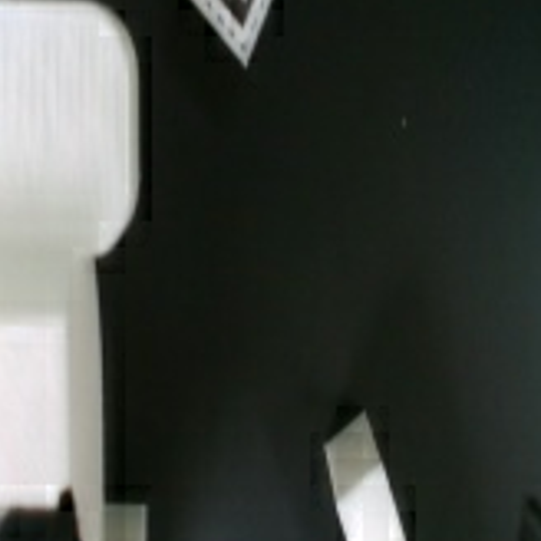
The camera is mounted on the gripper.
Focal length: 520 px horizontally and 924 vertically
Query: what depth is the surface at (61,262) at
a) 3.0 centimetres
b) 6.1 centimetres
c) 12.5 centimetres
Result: c
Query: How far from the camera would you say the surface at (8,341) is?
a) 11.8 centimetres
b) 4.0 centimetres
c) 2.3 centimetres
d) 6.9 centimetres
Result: a
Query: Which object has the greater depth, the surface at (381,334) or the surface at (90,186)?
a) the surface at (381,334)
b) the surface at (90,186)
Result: a
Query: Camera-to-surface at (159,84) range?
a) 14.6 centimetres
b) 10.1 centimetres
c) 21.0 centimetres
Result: c
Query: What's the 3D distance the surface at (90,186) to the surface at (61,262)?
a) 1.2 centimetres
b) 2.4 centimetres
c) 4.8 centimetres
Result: a
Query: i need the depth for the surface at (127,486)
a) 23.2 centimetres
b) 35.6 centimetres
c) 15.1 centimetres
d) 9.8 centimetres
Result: a
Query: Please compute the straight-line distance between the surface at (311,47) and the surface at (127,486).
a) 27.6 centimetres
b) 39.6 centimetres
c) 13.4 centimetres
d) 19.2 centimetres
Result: c
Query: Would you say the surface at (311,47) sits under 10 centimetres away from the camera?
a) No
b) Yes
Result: a
